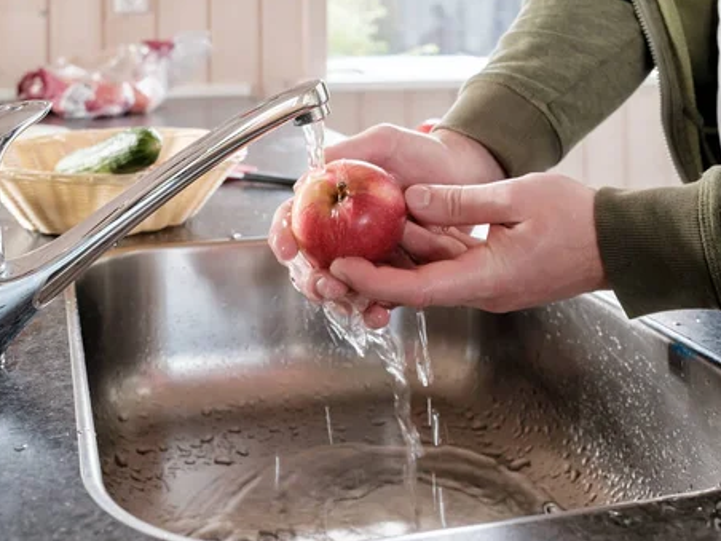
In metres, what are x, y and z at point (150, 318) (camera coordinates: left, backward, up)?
(0.23, -1.14, -0.05)

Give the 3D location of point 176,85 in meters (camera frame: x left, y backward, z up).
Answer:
(0.46, -2.56, 0.46)

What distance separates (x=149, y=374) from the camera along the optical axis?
1.12m

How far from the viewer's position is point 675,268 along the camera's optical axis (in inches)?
28.9

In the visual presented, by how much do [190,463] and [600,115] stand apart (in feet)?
1.92

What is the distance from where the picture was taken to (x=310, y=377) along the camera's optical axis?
1150mm

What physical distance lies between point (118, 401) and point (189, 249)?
0.64ft

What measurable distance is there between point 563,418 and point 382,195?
1.01 ft

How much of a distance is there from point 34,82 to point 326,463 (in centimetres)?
157

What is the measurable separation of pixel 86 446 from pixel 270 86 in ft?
7.39

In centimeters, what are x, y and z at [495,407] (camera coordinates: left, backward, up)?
(-14, -110, -14)

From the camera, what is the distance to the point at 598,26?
1160mm

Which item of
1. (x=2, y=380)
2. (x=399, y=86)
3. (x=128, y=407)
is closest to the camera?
(x=2, y=380)

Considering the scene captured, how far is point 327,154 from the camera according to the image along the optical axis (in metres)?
0.99

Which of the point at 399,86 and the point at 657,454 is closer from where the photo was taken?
the point at 657,454

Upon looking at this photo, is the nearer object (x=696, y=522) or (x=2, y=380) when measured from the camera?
(x=696, y=522)

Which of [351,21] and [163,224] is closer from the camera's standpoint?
[163,224]

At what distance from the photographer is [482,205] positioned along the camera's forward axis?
764 mm

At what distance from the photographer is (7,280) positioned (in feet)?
2.37

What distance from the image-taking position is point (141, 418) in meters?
1.05

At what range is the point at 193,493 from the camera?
93 cm

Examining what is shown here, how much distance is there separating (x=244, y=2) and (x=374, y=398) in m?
1.83

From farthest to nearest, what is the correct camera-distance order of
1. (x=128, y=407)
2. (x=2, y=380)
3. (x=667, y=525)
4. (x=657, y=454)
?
(x=128, y=407) > (x=657, y=454) > (x=2, y=380) > (x=667, y=525)
